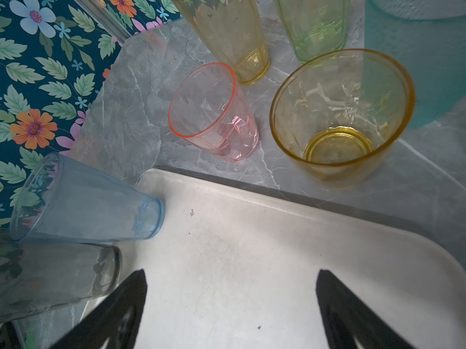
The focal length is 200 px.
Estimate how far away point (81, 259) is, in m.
0.233
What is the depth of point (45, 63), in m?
0.549
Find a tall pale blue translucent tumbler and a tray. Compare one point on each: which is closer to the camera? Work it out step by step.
Tall pale blue translucent tumbler: pixel (74, 204), depth ≈ 18.6 cm
Tray: pixel (233, 259), depth ≈ 21.8 cm
Comparison: 18.6 < 21.8
Closer to the camera: tall pale blue translucent tumbler
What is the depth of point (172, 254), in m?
0.260
